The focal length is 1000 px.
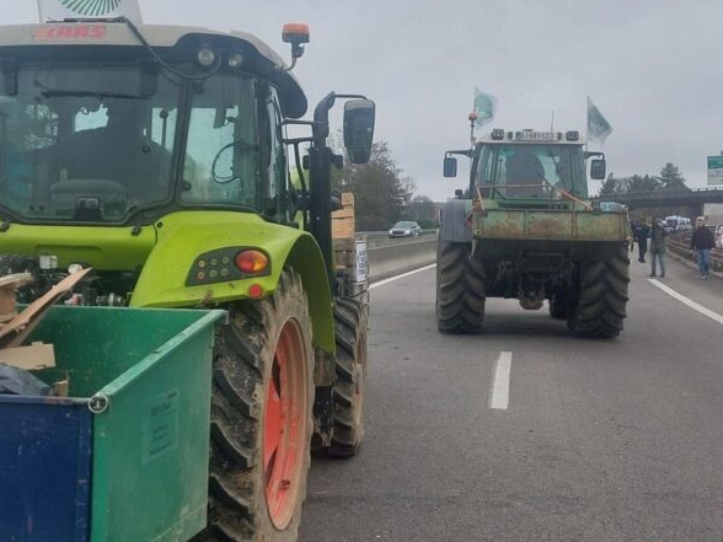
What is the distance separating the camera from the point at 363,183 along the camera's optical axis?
6048 cm

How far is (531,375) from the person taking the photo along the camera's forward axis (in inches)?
414

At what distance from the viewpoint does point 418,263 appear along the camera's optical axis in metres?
36.1

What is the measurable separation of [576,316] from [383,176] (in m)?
51.6

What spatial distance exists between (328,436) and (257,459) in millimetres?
2228

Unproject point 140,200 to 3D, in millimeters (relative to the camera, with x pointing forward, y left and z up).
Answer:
(4855, 1078, 342)

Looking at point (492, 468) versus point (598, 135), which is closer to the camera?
point (492, 468)

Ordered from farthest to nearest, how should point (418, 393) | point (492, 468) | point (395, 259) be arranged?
point (395, 259) → point (418, 393) → point (492, 468)

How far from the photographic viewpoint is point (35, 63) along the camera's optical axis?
5.00 metres

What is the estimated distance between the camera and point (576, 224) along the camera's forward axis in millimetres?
12517

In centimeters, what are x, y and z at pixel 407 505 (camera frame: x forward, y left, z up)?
(570, -26, -134)

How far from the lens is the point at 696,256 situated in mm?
30889

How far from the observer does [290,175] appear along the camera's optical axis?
6.71m

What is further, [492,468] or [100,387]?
[492,468]

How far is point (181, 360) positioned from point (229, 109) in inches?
83.3

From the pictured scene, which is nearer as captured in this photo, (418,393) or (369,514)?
(369,514)

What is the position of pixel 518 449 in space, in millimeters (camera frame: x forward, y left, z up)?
(7144, -1123, -1277)

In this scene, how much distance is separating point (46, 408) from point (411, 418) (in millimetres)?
5663

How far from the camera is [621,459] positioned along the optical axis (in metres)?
6.86

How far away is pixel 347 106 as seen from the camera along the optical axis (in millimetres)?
6017

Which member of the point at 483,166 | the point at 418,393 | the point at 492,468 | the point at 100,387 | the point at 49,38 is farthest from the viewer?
the point at 483,166

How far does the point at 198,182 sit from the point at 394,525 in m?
2.09

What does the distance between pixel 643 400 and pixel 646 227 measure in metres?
26.5
